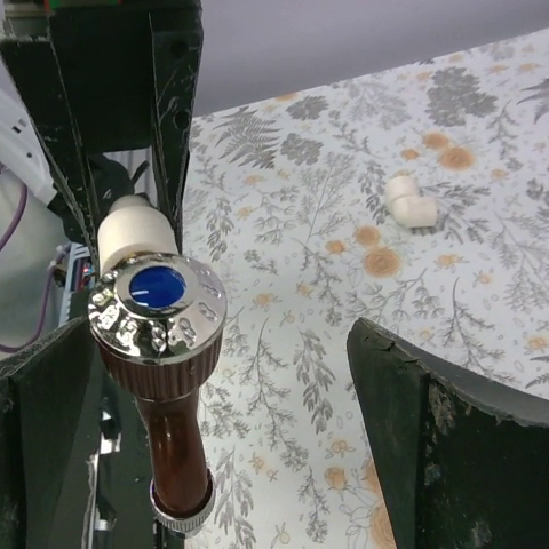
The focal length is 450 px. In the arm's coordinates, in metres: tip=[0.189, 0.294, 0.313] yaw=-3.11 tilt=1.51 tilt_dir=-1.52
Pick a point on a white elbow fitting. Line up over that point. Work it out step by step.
White elbow fitting: at (134, 228)
Spot straight below the gripper: (298, 492)
Error right in the picture ~ -0.043 m
Error up in the picture ~ 0.065 m
Picture right, in the arm's axes = (cos(yaw), sin(yaw)) = (cos(-3.11), sin(-3.11)) = (-1.000, -0.032)
Picture up, in the arm's axes = (-sin(yaw), cos(yaw)) = (0.032, -1.000)
Move = error right * picture right + error up * picture up = -0.043 * (-1.000, -0.032) + 0.065 * (0.032, -1.000) = (0.045, -0.064) m
Target = tip + move = (0.189, 0.294) + (0.045, -0.064) = (0.234, 0.230) m
Length of the move = sqrt(0.045**2 + (-0.064)**2) = 0.078 m
Lined up before the move (within 0.02 m)? 0.078 >= 0.02, so no
